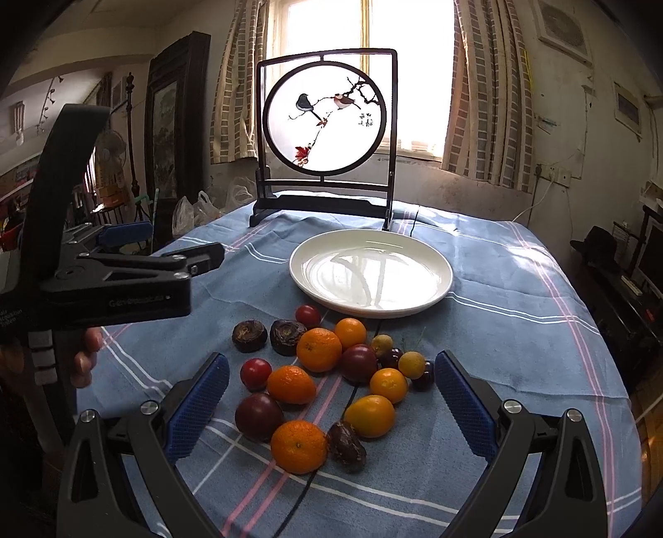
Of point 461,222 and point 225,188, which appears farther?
point 225,188

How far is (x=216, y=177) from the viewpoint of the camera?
1526 millimetres

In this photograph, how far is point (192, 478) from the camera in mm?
135

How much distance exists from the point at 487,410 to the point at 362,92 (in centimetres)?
62.1

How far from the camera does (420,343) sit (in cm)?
28.6

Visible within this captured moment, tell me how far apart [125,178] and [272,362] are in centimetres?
250.5

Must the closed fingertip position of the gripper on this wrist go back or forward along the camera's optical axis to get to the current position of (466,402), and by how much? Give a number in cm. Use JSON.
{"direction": "back", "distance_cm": 5.0}

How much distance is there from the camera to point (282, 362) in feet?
0.87

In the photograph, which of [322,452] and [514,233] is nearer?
[322,452]

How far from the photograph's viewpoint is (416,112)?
0.99m

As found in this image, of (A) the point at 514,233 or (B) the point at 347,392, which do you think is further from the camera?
(A) the point at 514,233

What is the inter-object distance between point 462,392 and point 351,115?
598 millimetres

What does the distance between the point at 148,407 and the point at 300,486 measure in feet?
0.48

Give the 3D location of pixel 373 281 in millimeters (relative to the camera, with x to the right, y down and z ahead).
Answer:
(62, -1, 395)

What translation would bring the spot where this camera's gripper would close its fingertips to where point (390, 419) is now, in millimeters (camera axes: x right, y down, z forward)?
(44, 73, 50)

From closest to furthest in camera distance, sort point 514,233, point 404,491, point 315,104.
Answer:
point 404,491 → point 315,104 → point 514,233

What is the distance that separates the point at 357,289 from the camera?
1.236ft

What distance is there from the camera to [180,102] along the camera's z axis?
111.3 cm

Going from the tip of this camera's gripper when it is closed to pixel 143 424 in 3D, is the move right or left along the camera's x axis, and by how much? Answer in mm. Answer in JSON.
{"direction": "left", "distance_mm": 61}

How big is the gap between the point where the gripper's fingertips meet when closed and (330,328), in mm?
185

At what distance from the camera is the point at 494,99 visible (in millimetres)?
689

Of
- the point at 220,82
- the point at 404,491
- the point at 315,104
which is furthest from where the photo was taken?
the point at 220,82

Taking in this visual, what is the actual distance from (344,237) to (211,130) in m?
1.15

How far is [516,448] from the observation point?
0.04 meters

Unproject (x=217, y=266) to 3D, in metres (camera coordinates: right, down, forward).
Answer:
(-0.080, -0.011, 0.165)

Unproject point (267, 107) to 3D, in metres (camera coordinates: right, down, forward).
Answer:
(-0.162, -0.432, 0.511)

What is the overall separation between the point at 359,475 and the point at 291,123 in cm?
66.6
